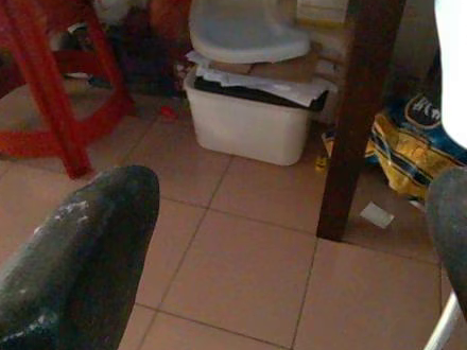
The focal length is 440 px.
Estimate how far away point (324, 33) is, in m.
1.088
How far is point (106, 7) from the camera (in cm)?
120.8
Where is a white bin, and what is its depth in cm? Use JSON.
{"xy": [255, 129], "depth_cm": 106.7}
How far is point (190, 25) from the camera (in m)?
1.102
